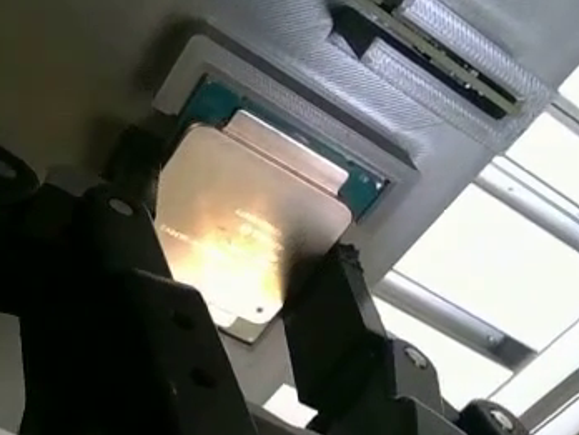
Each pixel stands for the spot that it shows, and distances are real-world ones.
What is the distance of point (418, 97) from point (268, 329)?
0.223 feet

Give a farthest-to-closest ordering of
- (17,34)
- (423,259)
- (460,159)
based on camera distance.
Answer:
(423,259) → (460,159) → (17,34)

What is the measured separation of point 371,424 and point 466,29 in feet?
0.228

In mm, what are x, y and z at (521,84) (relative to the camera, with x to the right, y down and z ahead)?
(42, -24, 127)

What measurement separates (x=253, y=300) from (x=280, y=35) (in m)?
0.058

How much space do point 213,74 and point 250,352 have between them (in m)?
0.077

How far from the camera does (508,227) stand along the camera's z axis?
178 millimetres

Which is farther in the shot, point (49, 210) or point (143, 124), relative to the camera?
point (143, 124)

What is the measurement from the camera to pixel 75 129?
142mm

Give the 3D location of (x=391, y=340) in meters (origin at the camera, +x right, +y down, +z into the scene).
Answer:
(0.019, 0.023, 0.127)

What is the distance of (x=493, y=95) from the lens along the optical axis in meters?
0.127

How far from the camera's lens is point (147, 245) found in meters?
0.103

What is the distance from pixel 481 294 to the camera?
188 mm

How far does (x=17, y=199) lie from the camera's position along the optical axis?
0.100m

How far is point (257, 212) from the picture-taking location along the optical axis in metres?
0.140

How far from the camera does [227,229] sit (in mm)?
140

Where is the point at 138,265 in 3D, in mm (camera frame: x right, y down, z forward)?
(-22, 7, 96)

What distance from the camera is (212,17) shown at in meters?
0.135

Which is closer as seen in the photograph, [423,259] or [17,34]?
[17,34]

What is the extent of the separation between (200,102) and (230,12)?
2.0 cm

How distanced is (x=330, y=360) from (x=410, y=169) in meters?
0.046

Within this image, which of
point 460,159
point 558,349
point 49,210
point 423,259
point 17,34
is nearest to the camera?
point 49,210

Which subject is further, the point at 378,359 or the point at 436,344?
the point at 436,344
